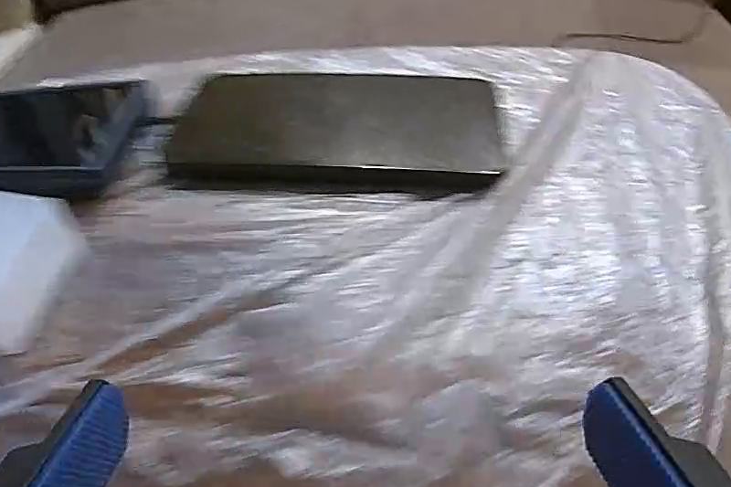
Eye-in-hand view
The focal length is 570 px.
At full length, the black flat case near (343, 136) measures close to 5in.
In camera coordinates, the black flat case near (343, 136) has a depth of 9in.
